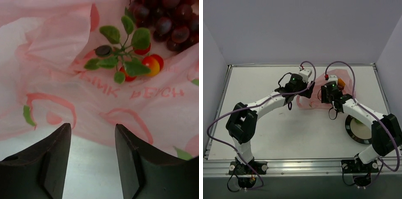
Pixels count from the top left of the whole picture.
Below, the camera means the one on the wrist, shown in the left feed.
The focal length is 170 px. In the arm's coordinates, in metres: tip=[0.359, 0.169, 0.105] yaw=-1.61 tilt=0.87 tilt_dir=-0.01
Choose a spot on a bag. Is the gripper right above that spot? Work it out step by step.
Bag: pixel (63, 86)
Where the gripper would land: (95, 120)
Offset right in the image: about -0.039 m
Offset up in the image: about 0.043 m
Image right, in the arm's axes = (cos(yaw), sin(yaw)) = (cos(-1.61), sin(-1.61)) = (-0.039, -0.999)
Image up, in the arm's axes = (-sin(yaw), cos(yaw)) = (0.999, -0.039)
Move = offset right * image right + offset up * image up = -0.039 * (-0.039, -0.999) + 0.043 * (0.999, -0.039) = (0.044, 0.037) m
New position = tip + move = (0.359, 0.169) + (0.044, 0.037) = (0.403, 0.206) m
Length of the move = sqrt(0.044^2 + 0.037^2) = 0.057 m
Lined up (within 0.02 m)? 0.057 >= 0.02, so no
